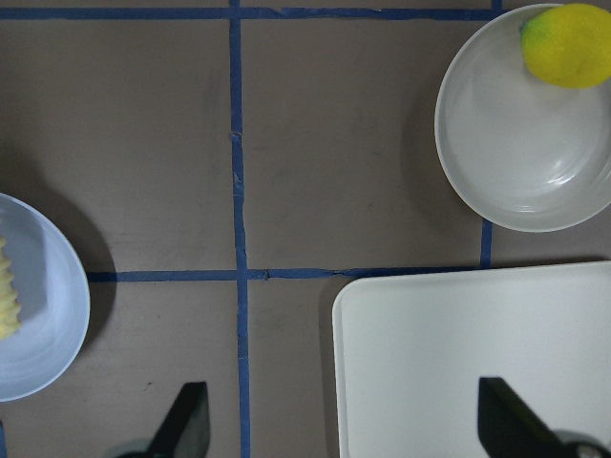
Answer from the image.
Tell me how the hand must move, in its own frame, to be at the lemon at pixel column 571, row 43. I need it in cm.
Right by 19.8 cm, up by 18.4 cm, forward by 21.4 cm
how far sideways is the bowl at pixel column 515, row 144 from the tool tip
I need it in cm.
Right by 18.3 cm
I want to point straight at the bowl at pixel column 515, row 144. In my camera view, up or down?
Up
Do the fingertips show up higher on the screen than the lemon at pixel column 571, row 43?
No
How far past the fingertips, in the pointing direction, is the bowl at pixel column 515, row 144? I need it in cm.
27.3 cm
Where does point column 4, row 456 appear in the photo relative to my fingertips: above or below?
Below
